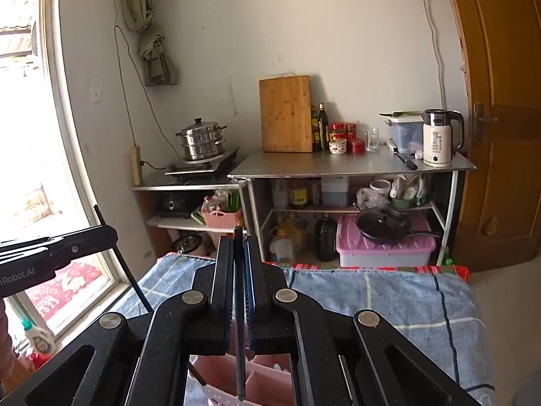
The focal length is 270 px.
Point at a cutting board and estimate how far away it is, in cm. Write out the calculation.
Location: (285, 98)
Endpoints: (260, 115), (310, 113)
Apparent size = √((310 − 260)² + (115 − 113)²) = 50 px
Real size ≈ 29.7 cm
Depth = focal length × real size ÷ apparent size = 270 × 29.7 ÷ 50 = 160.4 cm
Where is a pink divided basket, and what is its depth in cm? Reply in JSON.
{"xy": [271, 402], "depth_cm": 27.8}
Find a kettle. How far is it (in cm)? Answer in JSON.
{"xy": [438, 150], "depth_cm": 88.0}
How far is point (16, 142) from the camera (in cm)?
260.2
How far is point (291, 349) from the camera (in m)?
0.07
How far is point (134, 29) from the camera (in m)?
1.45
